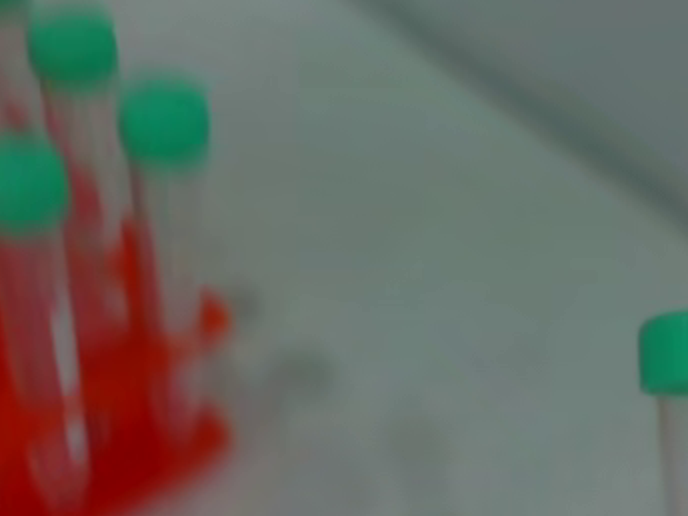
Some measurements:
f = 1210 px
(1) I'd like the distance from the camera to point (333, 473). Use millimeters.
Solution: I'd estimate 356 mm.
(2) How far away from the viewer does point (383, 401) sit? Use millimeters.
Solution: Maybe 377 mm.
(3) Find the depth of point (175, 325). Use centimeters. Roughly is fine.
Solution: Roughly 32 cm from the viewpoint.
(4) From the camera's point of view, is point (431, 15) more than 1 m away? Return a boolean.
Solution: false
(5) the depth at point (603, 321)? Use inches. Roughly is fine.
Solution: The depth is 16 in.
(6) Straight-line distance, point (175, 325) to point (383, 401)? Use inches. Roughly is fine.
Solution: 3 in or so.
